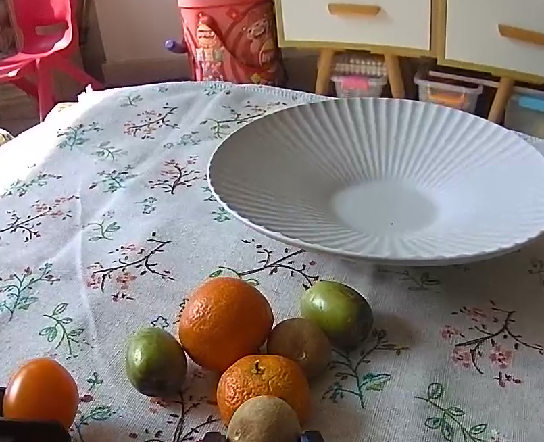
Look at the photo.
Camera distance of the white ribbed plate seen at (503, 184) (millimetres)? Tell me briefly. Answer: The white ribbed plate seen at (503, 184) has a depth from the camera of 291 mm.
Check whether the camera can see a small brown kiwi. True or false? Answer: True.
